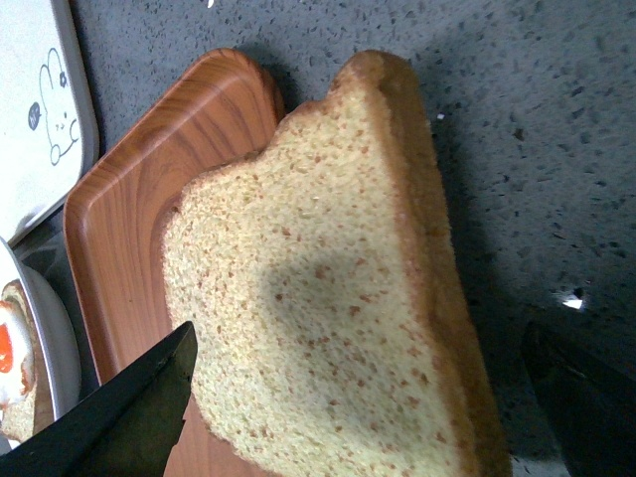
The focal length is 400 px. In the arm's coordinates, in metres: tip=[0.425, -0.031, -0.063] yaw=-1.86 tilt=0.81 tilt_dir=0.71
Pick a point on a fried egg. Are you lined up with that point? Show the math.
Fried egg: at (16, 350)
Spot straight below the gripper: (349, 332)
Gap right in the image: about -0.322 m
Gap up in the image: about -0.095 m
Image right, in the arm's axes = (cos(yaw), sin(yaw)) = (cos(-1.86), sin(-1.86)) = (-0.285, -0.958)
Image up, in the arm's axes = (-sin(yaw), cos(yaw)) = (0.958, -0.285)
Move = gap right * image right + gap up * image up = -0.322 * (-0.285, -0.958) + (-0.095) * (0.958, -0.285) = (0.001, 0.336) m
Goal = tip + move = (0.425, -0.031) + (0.001, 0.336) = (0.426, 0.305) m
Distance to move = sqrt(0.001^2 + 0.336^2) = 0.336 m
Lined up (within 0.02 m)? 0.336 >= 0.02, so no
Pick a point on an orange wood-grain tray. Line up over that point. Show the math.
Orange wood-grain tray: at (222, 111)
Spot straight below the gripper: (349, 332)
Gap right in the image: about -0.085 m
Gap up in the image: about 0.068 m
Image right, in the arm's axes = (cos(yaw), sin(yaw)) = (cos(-1.86), sin(-1.86)) = (-0.285, -0.958)
Image up, in the arm's axes = (-sin(yaw), cos(yaw)) = (0.958, -0.285)
Move = gap right * image right + gap up * image up = -0.085 * (-0.285, -0.958) + 0.068 * (0.958, -0.285) = (0.089, 0.062) m
Goal = tip + move = (0.425, -0.031) + (0.089, 0.062) = (0.514, 0.031) m
Distance to move = sqrt(0.089^2 + 0.062^2) = 0.108 m
Already lined up (within 0.02 m)? 0.108 >= 0.02, so no
